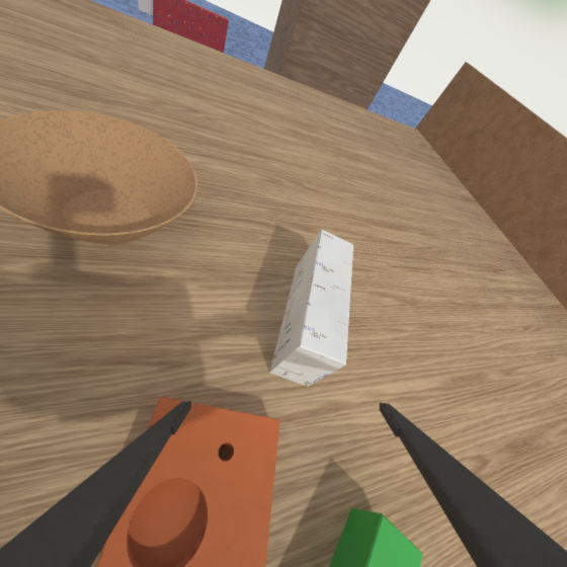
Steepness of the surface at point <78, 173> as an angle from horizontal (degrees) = 52
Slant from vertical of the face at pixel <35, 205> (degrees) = 37
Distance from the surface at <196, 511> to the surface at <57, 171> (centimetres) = 26
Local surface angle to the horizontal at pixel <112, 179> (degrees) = 51
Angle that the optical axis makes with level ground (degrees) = 49
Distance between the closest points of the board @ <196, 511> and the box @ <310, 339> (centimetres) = 3
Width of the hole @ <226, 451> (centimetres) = 1
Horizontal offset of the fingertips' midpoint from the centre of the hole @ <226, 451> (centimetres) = 3
